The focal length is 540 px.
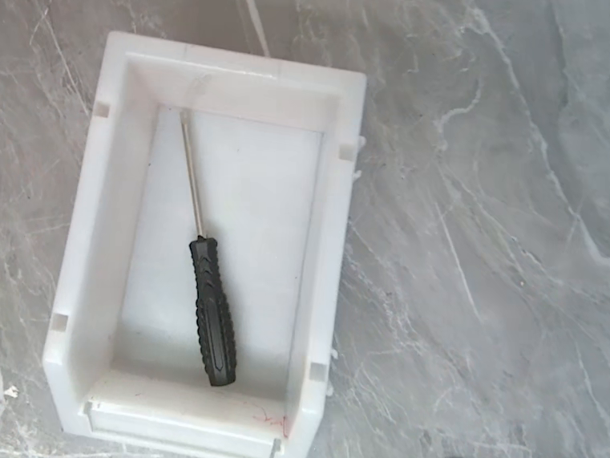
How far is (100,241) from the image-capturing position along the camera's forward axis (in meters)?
0.257

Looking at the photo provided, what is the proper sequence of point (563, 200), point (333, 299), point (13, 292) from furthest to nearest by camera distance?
point (563, 200)
point (13, 292)
point (333, 299)

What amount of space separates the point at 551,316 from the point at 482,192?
0.076m

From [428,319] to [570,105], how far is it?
0.486 feet

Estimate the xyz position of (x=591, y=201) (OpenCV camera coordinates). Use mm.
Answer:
(166, -16, 330)

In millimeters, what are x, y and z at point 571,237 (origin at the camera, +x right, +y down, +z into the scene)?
(153, 3, 328)

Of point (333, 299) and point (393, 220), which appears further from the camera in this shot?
point (393, 220)

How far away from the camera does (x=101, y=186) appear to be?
24.9cm

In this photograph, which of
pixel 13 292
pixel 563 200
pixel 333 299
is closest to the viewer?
pixel 333 299

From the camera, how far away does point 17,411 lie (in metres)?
0.301

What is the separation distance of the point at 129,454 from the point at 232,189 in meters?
0.150

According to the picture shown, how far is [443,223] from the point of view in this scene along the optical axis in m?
0.324

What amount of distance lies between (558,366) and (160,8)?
306 mm

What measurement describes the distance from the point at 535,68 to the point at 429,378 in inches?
7.24

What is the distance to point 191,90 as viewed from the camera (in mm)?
279

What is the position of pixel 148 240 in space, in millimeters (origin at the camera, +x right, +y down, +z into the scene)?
(-92, 5, 310)

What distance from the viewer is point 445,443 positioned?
31.5 centimetres

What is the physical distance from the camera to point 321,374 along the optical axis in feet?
0.801

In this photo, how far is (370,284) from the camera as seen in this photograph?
318 millimetres

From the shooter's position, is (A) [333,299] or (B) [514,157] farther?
(B) [514,157]

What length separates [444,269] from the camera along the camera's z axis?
321 millimetres

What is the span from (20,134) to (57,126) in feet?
0.075

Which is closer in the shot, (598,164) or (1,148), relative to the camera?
(1,148)
